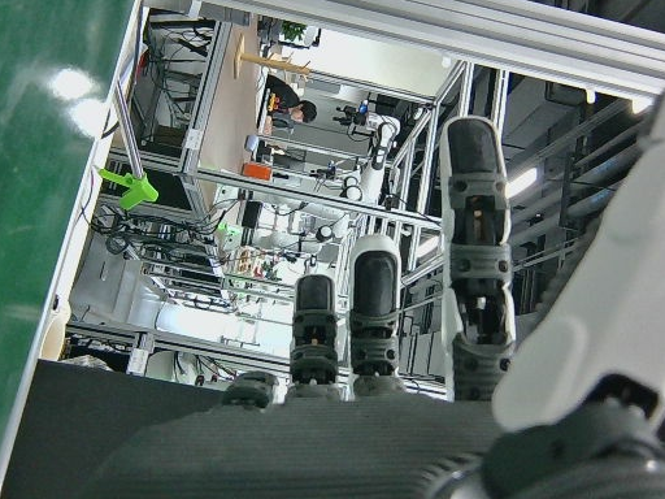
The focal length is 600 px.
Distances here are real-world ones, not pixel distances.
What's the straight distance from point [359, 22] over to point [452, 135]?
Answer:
36.0 centimeters
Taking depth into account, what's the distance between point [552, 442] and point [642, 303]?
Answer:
2.3 centimeters
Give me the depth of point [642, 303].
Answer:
8.5 centimeters
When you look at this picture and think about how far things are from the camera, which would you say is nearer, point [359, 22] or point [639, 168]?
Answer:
point [639, 168]
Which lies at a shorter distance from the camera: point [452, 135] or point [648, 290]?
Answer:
point [648, 290]
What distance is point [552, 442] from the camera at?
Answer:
8.4 centimeters
